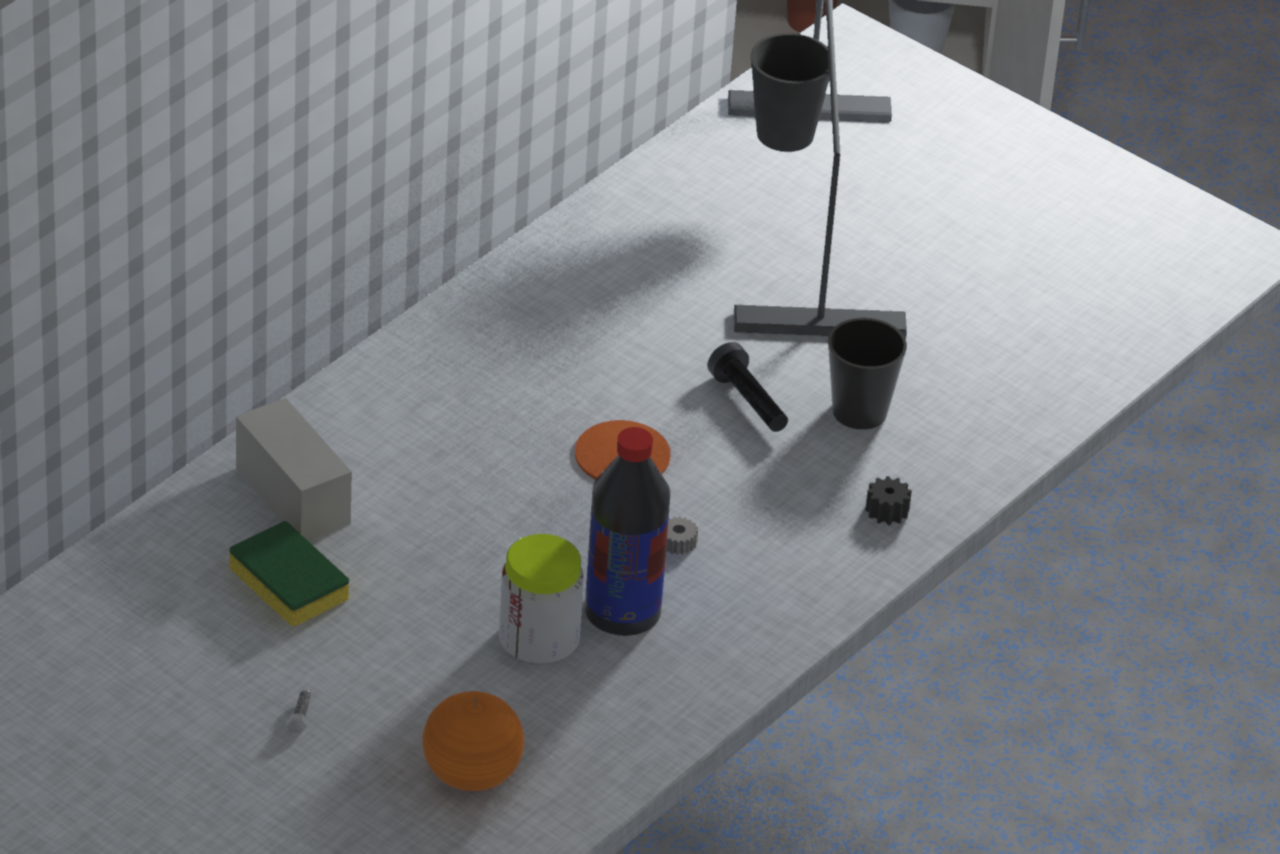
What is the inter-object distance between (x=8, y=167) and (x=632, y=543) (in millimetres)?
623

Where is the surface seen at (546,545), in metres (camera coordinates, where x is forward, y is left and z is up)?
(4.293, 0.080, -0.101)

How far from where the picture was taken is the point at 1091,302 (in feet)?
15.533

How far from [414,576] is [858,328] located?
484 mm

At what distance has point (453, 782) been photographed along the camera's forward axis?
13.686 feet

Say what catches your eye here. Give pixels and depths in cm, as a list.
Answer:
- cup (864,370): 451.9 cm
- gear (681,535): 443.4 cm

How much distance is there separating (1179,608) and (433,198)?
128.4cm

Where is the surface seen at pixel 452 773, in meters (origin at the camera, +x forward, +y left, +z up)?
(4.162, 0.155, -0.286)

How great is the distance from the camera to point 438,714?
4.172m

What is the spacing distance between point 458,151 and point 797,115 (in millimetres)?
379

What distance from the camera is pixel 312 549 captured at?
437.9 centimetres

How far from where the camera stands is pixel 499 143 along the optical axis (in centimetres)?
494.6

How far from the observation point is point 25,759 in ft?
13.785

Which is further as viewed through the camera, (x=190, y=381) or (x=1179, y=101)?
(x=1179, y=101)

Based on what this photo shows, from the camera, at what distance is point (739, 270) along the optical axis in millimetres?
4742

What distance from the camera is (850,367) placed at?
4521mm

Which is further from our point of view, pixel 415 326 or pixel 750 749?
pixel 750 749
